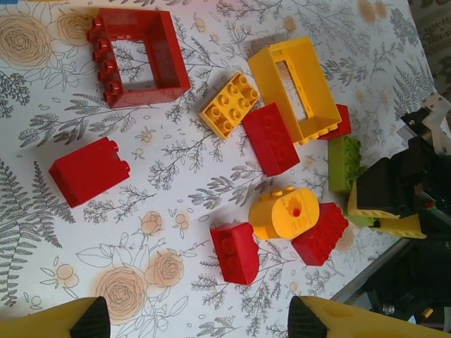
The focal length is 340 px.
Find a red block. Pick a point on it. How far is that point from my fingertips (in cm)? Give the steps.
Where the fingertips would meet: at (198, 312), depth: about 9.4 cm
Red block: at (92, 169), depth: about 21.6 cm
Forward = object depth - fingertip depth = 21.6 - 9.4 = 12.2 cm
Right of the fingertips: about -6.6 cm
Down from the fingertips: about -4.7 cm
Straight-line distance = sqrt(forward^2 + right^2 + down^2) = sqrt(12.2^2 + (-6.6)^2 + (-4.7)^2) = 14.6 cm
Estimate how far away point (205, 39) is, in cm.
31.9
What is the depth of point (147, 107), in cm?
27.8
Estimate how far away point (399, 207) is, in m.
0.306
